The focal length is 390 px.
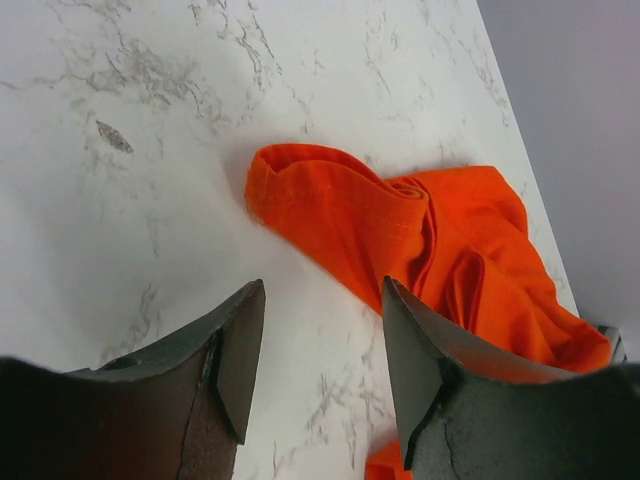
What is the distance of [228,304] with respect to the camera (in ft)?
0.38

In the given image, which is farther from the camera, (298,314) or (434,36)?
(434,36)

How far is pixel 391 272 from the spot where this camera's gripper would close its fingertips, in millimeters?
47

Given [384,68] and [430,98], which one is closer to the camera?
[384,68]

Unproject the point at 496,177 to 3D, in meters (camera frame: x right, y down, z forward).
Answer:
(0.110, -0.041, 0.250)

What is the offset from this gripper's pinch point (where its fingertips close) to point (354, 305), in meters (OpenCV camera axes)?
(0.016, 0.014, 0.051)

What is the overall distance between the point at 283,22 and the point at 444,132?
12.5 cm

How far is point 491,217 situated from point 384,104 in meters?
0.10

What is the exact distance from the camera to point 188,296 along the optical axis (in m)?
0.15

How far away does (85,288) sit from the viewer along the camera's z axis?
12.8 cm

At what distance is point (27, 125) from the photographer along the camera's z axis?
0.396ft

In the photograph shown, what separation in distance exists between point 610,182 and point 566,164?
40mm

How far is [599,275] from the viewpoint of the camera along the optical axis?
0.41 m

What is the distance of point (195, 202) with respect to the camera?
152 mm

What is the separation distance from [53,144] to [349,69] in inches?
5.56

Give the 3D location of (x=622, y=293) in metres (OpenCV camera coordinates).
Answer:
(0.316, 0.055, 0.413)

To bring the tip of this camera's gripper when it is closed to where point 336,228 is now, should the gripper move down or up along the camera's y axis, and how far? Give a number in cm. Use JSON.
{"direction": "up", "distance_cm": 2.4}

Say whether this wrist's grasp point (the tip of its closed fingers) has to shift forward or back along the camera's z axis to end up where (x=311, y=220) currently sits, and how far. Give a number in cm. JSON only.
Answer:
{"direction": "forward", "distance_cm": 2.0}

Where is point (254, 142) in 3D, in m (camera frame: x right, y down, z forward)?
(-0.031, -0.043, 0.169)

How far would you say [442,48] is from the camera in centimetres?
25.7

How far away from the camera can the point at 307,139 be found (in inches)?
7.33

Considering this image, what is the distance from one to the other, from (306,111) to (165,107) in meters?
0.07

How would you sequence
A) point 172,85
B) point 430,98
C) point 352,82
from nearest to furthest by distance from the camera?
1. point 172,85
2. point 352,82
3. point 430,98

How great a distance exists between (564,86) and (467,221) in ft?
0.62

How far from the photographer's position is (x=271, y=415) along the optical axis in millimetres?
168

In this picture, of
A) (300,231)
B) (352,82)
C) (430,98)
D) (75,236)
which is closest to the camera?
(75,236)

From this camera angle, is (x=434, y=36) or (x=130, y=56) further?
(x=434, y=36)
